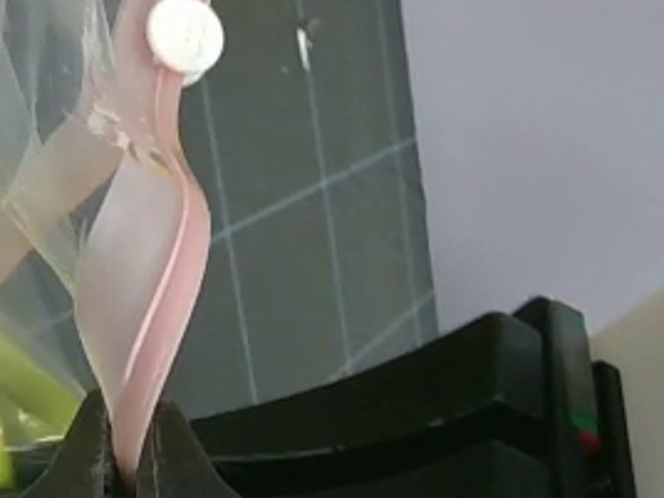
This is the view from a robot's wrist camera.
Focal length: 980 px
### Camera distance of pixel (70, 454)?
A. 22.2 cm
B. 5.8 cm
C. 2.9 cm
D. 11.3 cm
D.

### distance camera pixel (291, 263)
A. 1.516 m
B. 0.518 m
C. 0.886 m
B.

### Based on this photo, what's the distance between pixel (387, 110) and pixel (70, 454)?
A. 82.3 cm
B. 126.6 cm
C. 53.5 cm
C.

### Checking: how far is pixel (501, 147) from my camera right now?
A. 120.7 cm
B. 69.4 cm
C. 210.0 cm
B.

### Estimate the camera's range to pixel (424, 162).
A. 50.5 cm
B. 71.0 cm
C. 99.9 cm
B.

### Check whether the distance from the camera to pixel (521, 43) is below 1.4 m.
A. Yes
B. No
A.

